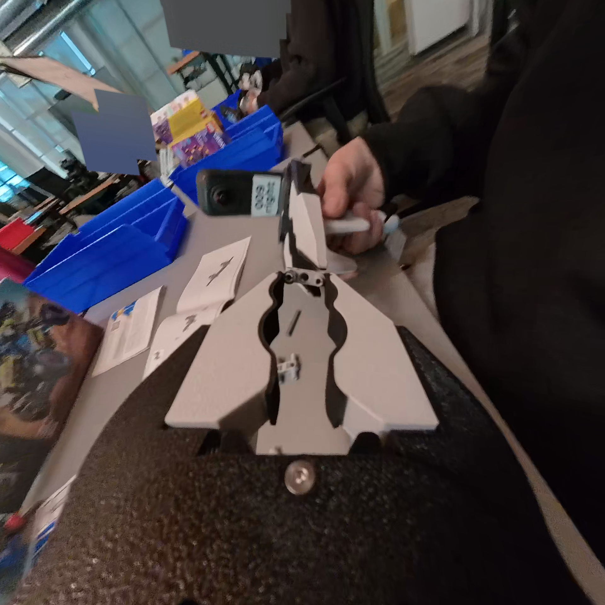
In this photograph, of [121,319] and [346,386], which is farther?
[121,319]

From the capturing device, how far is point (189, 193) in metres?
0.691

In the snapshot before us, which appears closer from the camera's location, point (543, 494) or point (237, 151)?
point (543, 494)

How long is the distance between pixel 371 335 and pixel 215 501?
0.065 metres

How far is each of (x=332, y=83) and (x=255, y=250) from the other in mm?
742

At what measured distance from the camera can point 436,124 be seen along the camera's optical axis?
0.866 ft

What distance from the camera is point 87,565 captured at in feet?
0.130

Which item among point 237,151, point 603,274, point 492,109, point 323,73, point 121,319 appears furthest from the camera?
point 323,73

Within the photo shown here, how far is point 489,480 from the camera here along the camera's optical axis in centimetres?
5.3

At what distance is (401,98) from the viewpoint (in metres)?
2.467

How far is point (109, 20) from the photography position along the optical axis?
4915 mm

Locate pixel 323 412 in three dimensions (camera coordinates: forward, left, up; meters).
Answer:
(0.196, -0.016, -0.085)

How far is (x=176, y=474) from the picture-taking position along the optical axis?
0.167ft

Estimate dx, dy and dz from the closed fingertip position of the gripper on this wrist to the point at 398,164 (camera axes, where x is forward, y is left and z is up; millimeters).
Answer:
(116, -101, 132)

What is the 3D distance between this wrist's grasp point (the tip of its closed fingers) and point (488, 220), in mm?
161

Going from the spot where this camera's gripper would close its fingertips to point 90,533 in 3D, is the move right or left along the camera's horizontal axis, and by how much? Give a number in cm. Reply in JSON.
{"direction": "left", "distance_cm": 3.8}

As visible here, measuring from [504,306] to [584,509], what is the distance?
0.354 ft

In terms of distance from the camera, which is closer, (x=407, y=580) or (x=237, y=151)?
(x=407, y=580)

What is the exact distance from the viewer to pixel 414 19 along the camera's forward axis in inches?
109.74

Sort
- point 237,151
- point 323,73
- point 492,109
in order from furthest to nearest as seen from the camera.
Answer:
point 323,73 → point 237,151 → point 492,109

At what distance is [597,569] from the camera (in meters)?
0.106

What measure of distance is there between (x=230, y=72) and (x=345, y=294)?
3121 mm

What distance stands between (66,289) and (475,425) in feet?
2.191

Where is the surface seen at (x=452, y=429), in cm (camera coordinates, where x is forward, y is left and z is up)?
(6.2, -3.7, -3.1)

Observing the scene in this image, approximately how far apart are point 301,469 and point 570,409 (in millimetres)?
154

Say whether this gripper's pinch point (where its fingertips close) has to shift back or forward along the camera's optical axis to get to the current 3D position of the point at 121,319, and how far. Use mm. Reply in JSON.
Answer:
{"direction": "forward", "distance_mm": 269}

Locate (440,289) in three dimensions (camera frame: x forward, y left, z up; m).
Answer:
(0.236, -0.128, 0.012)
